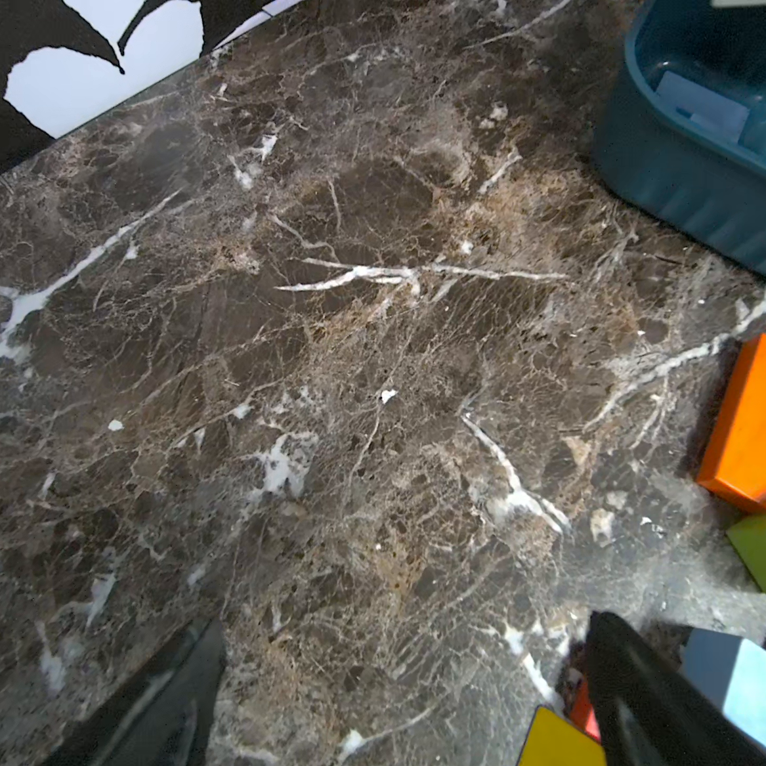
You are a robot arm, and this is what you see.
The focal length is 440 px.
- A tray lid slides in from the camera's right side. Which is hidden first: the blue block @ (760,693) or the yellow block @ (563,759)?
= the blue block
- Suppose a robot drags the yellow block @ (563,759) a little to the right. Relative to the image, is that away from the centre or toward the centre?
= away from the centre
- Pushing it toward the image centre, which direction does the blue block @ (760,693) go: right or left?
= left
